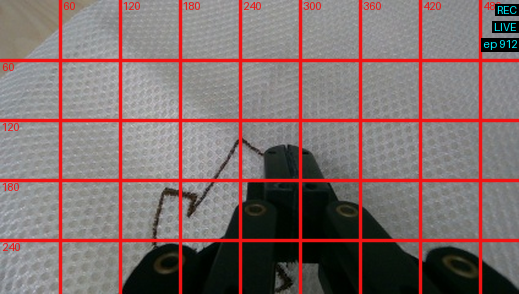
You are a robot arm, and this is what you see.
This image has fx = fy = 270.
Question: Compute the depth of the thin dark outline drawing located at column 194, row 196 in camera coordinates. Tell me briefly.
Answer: Roughly 12.8 centimeters from the viewpoint.

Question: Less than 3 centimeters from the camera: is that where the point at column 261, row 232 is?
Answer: no

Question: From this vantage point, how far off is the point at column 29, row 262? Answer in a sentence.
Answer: It's roughly 9.8 centimeters from the lens.

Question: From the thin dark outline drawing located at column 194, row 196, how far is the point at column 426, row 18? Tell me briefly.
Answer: Best guess: 15.6 centimeters.

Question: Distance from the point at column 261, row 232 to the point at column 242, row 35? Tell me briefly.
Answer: roughly 12.6 centimeters

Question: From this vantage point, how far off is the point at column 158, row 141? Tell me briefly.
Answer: Close to 13.7 centimeters.

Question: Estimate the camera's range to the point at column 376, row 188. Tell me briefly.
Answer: Close to 12.9 centimeters.

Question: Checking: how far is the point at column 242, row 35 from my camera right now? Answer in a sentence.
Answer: I'd say 15.5 centimeters.

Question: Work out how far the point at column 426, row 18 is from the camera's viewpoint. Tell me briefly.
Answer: Looks like 14.5 centimeters.

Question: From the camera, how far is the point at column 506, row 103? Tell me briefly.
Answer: 13.0 centimeters from the camera.

